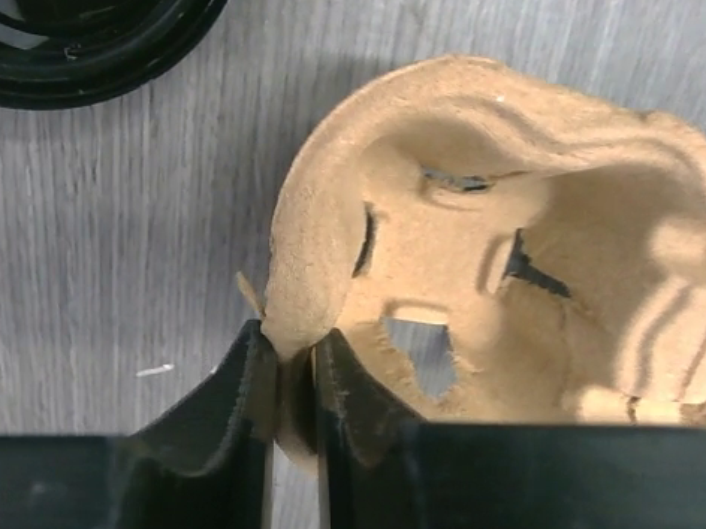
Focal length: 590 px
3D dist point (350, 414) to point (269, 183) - 3.3 inches
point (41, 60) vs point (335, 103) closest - point (41, 60)
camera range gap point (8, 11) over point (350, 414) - 1.2 inches
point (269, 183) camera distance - 6.1 inches
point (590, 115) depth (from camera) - 4.7 inches
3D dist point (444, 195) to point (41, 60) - 3.9 inches
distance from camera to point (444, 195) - 6.0 inches
